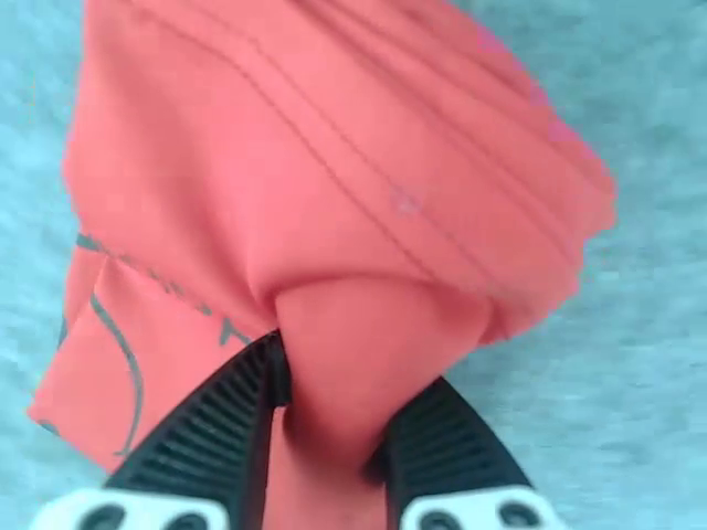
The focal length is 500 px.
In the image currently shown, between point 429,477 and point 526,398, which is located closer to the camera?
point 429,477

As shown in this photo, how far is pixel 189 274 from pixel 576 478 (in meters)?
0.170

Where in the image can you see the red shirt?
[331,167]

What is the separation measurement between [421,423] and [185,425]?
44 millimetres

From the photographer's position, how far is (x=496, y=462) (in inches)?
3.39

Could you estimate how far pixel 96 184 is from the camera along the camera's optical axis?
137 millimetres

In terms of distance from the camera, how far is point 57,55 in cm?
14.2

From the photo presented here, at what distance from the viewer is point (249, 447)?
3.51 inches

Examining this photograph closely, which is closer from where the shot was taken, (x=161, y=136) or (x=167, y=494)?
(x=167, y=494)

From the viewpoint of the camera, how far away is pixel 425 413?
10.0 cm

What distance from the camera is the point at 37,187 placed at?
0.509 ft

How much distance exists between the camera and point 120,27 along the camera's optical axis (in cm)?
13.2

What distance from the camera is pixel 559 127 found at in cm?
14.7

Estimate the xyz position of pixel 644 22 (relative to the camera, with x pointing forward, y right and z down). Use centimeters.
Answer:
(14.1, 8.0, -6.9)

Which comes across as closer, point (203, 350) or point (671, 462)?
point (203, 350)

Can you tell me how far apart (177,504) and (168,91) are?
105 mm

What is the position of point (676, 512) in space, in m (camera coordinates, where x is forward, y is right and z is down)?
(0.211, 0.133, 0.105)
